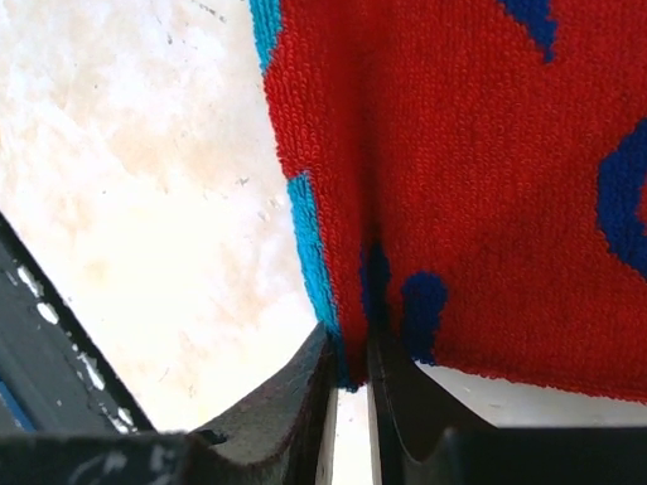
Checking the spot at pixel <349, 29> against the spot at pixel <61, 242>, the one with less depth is the spot at pixel <349, 29>.
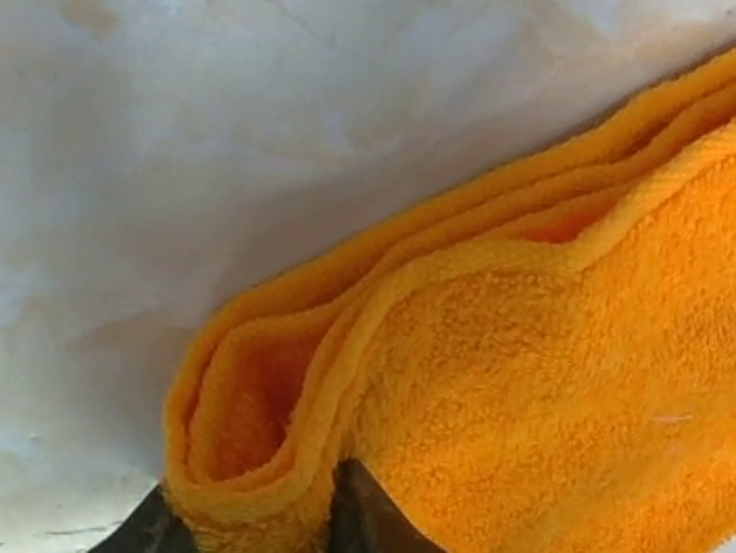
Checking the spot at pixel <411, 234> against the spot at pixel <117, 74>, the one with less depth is the spot at pixel <117, 74>.
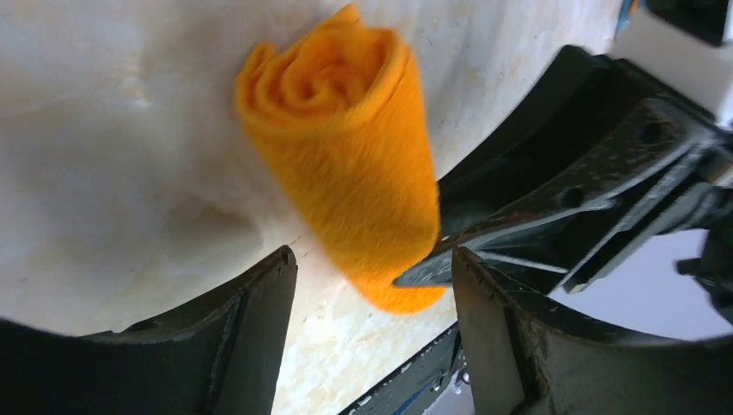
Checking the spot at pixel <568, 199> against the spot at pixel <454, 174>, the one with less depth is the spot at pixel <568, 199>.
